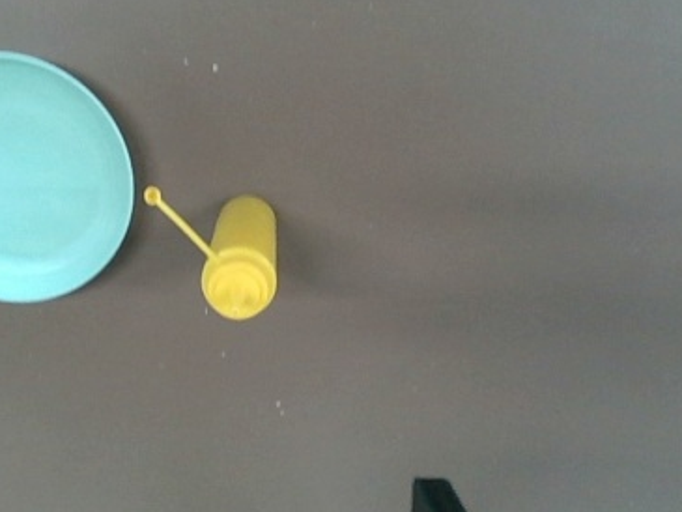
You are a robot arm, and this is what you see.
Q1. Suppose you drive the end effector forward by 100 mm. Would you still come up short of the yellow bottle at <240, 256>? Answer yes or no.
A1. Yes

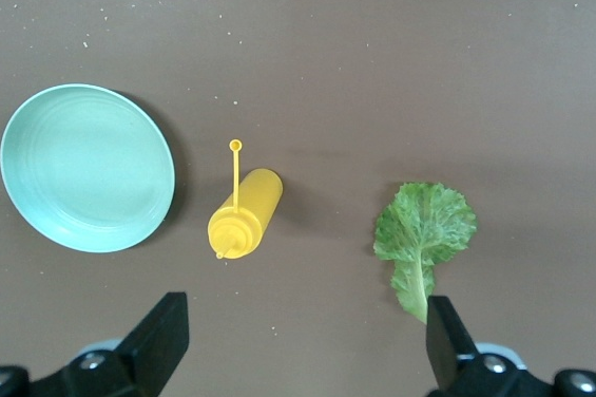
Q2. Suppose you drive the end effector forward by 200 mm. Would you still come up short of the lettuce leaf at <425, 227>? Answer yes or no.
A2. Yes

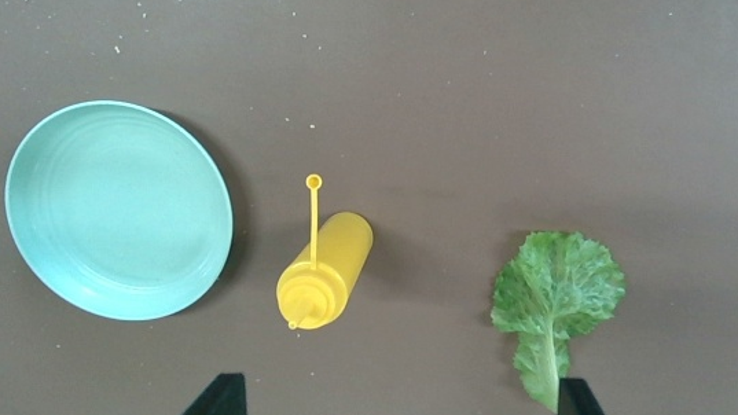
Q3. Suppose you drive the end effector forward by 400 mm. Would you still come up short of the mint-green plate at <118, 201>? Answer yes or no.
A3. No

